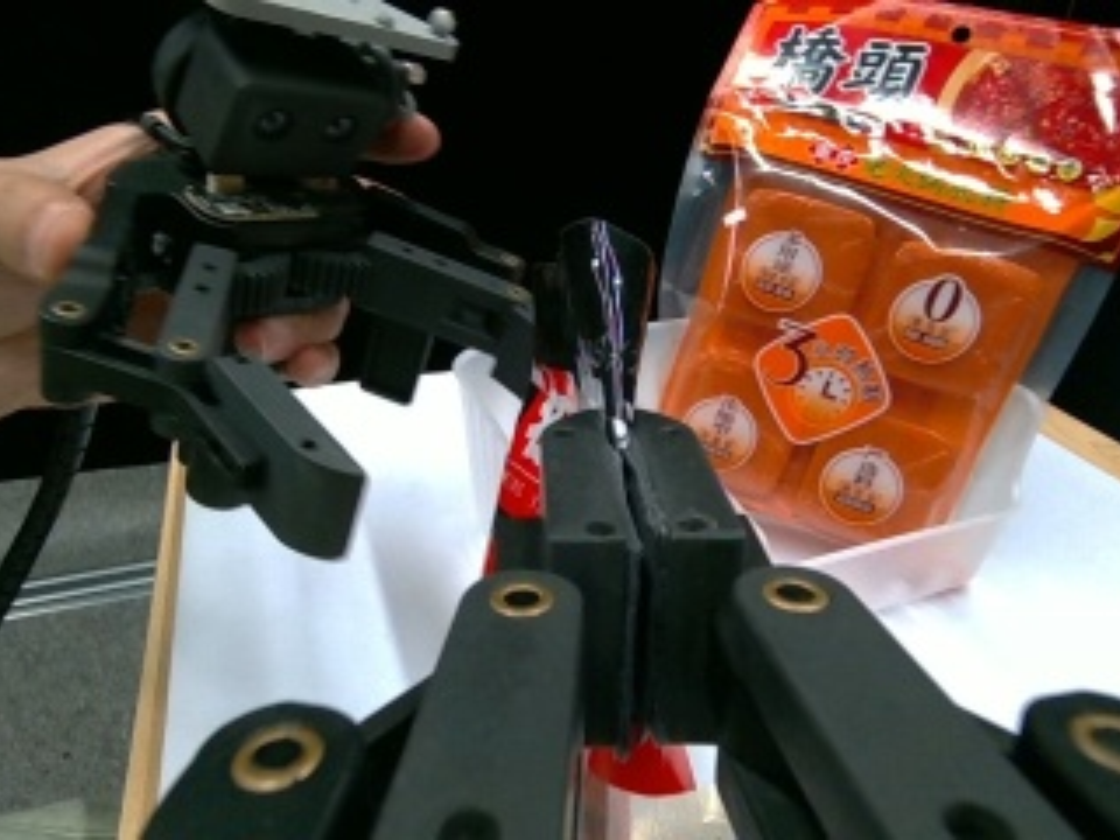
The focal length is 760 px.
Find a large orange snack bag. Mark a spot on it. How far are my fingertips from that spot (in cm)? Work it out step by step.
Where the fingertips would meet: pixel (608, 464), depth: about 11.2 cm
Large orange snack bag: pixel (943, 145), depth: about 31.8 cm
Ahead = object depth - fingertip depth = 31.8 - 11.2 = 20.6 cm
Right of the fingertips: about 15.7 cm
Down from the fingertips: about -12.2 cm
Total distance = sqrt(ahead^2 + right^2 + down^2) = sqrt(20.6^2 + 15.7^2 + (-12.2)^2) = 28.6 cm
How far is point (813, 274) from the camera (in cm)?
33.8
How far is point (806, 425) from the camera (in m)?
0.35
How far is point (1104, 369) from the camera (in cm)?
145.6
